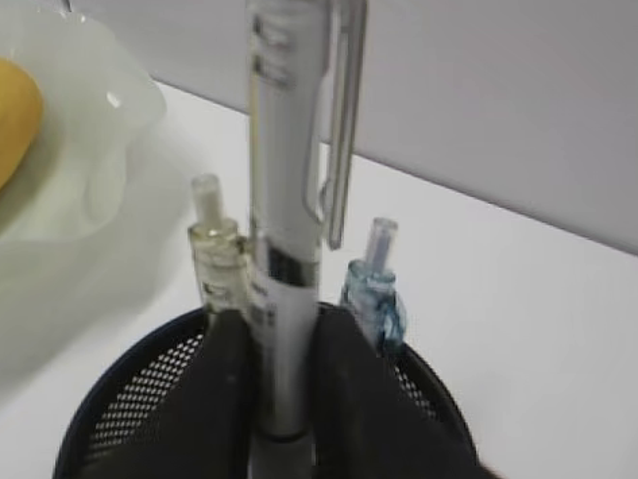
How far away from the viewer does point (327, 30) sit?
8.0 cm

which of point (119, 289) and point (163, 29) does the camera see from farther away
point (163, 29)

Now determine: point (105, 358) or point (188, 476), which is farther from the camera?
point (105, 358)

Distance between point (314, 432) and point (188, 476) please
4.7 cm

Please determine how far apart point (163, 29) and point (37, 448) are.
22.5 cm

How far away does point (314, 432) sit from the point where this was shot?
11.6 cm

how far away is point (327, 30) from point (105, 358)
18.8 cm

